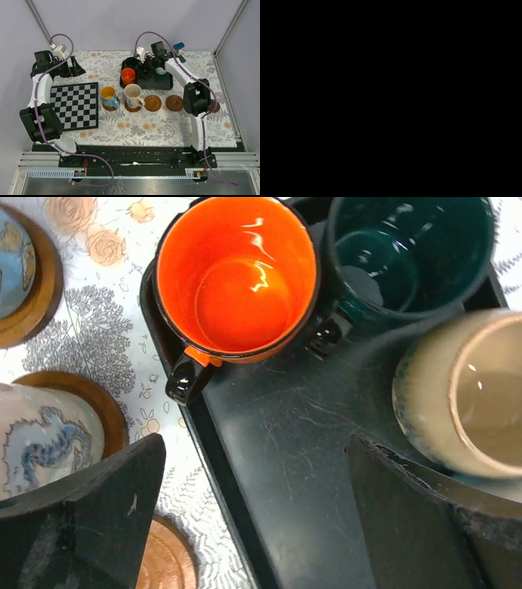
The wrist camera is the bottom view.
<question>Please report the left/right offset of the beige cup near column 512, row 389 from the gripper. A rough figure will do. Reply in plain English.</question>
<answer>Compared with the fingertips, the beige cup near column 512, row 389 sits off to the side by 17 centimetres right.</answer>
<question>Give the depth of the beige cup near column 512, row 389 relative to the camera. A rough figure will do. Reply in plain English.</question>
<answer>The camera sees the beige cup near column 512, row 389 at a depth of 23 centimetres.</answer>
